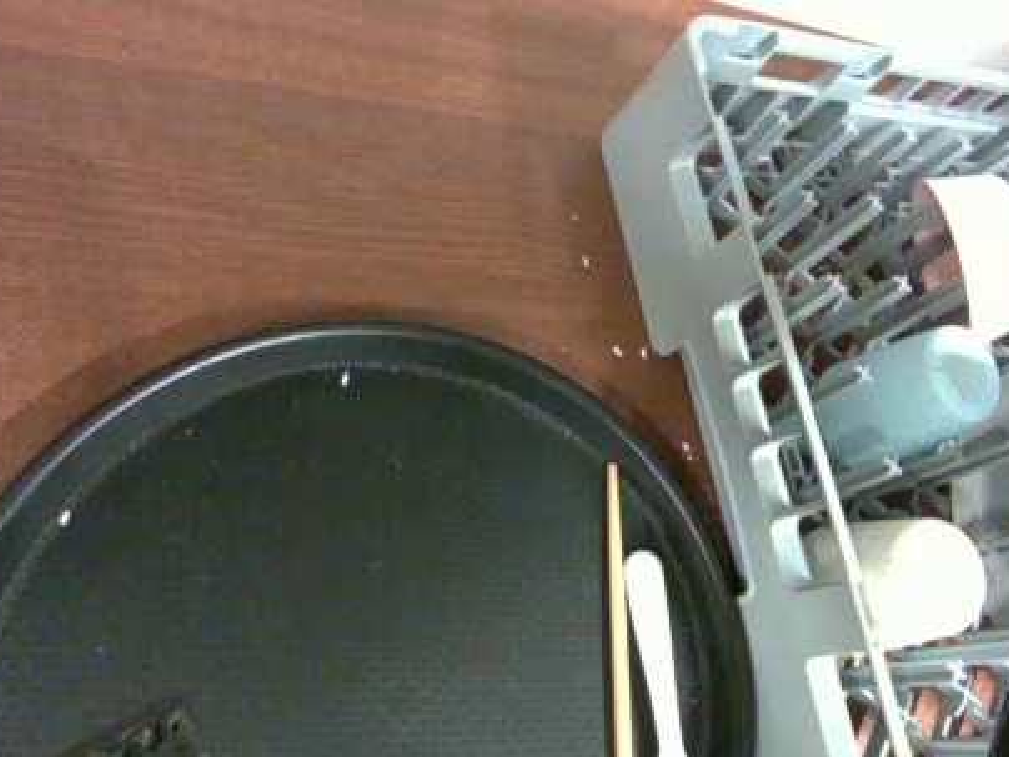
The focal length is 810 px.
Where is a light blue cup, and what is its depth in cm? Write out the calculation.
Position in the image: (910, 390)
Opposite edges: (891, 345), (925, 450)
Size in pixels = sqrt((925 - 891)^2 + (450 - 345)^2) = 110 px
Actual size: about 6.4 cm
Depth = focal length * actual size / size in pixels = 810 * 6.4 / 110 = 47.1 cm
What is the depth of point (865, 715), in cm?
40.1
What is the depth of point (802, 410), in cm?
39.8
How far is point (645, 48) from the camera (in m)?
0.58
